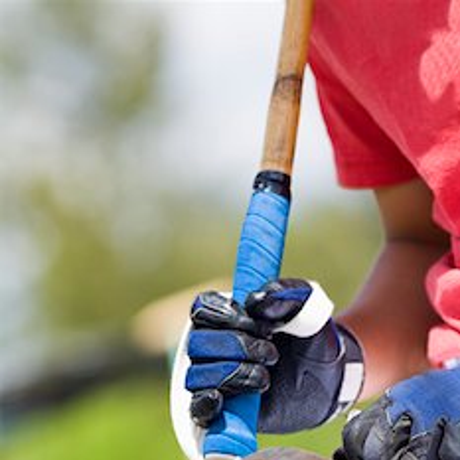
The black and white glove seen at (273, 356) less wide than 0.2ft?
No

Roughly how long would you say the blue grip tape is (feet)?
0.6ft end to end.

